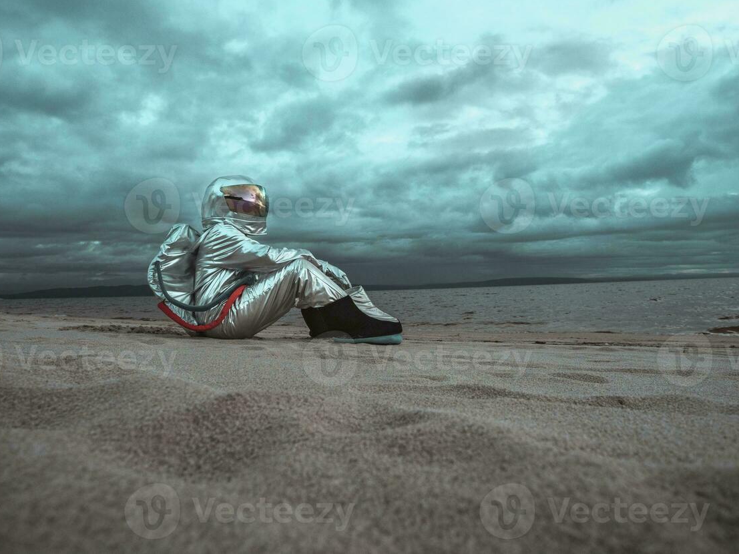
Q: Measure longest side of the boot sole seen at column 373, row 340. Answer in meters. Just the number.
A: 0.4
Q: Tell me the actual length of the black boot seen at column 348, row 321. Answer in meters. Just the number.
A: 0.5
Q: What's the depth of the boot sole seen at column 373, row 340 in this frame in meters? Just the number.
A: 2.7
